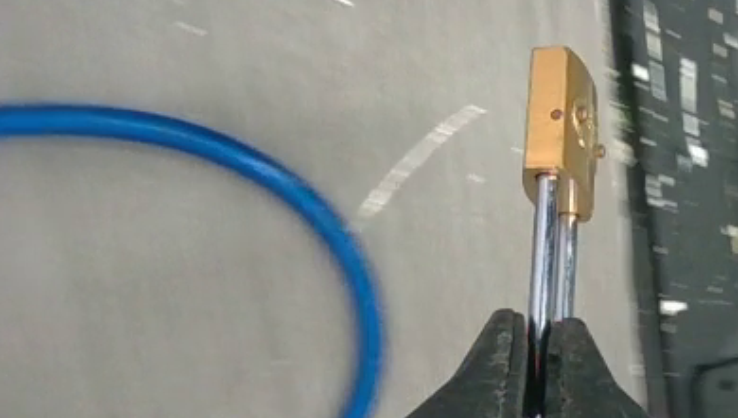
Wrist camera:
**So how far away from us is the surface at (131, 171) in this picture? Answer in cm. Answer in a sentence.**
The z-distance from the camera to the surface at (131, 171) is 33.9cm.

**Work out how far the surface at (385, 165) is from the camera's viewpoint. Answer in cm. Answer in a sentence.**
The surface at (385, 165) appears at a camera distance of 35.0cm.

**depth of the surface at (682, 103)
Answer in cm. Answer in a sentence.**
The depth of the surface at (682, 103) is 36.2cm.

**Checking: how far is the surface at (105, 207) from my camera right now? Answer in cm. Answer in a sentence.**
Seen from the camera, the surface at (105, 207) lies at a depth of 33.9cm.

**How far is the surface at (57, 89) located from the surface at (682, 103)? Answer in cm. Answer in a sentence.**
Measured point to point, the surface at (57, 89) and the surface at (682, 103) are 25.8cm apart.

